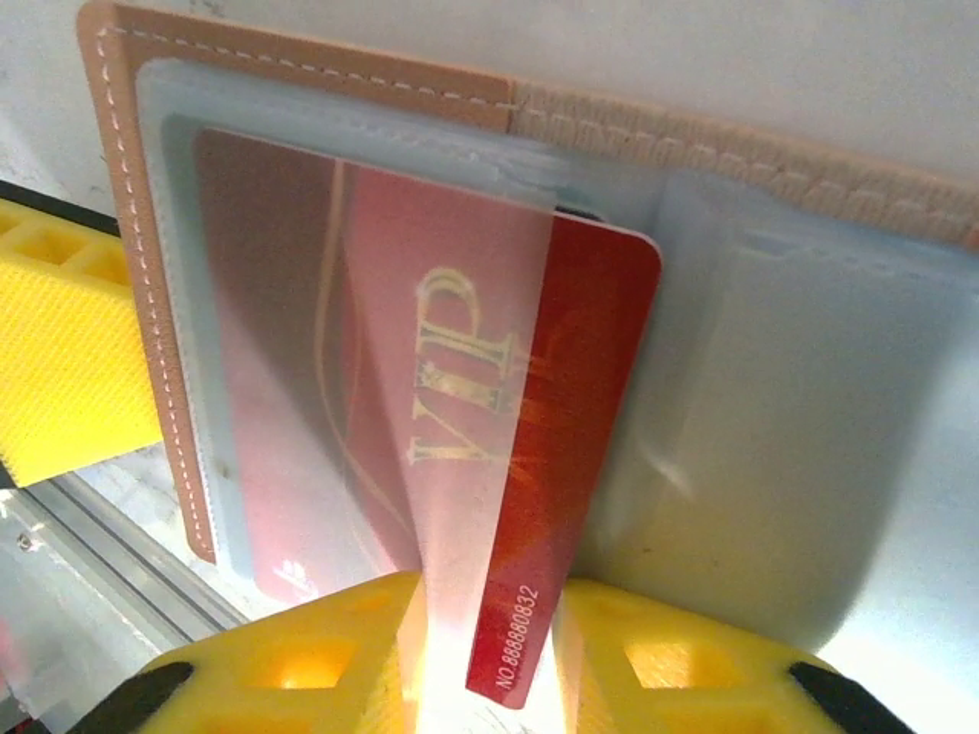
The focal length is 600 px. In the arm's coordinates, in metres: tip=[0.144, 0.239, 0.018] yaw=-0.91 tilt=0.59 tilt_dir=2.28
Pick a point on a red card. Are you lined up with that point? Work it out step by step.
Red card: at (589, 367)
Going straight down, the gripper lands at: (493, 604)
Gap right in the image ≈ 0.014 m
Gap up in the image ≈ 0.045 m
Image right, in the arm's axes = (cos(yaw), sin(yaw)) = (cos(-0.91), sin(-0.91)) = (0.614, -0.790)
Image up, in the arm's axes = (-sin(yaw), cos(yaw)) = (0.790, 0.614)
Move = gap right × image right + gap up × image up = 0.014 × (0.614, -0.790) + 0.045 × (0.790, 0.614) = (0.044, 0.017) m
Goal = tip + move = (0.144, 0.239) + (0.044, 0.017) = (0.188, 0.256) m
Distance to move = √(0.044² + 0.017²) = 0.047 m
Lined up (within 0.02 m)? 0.047 ≥ 0.02, so no
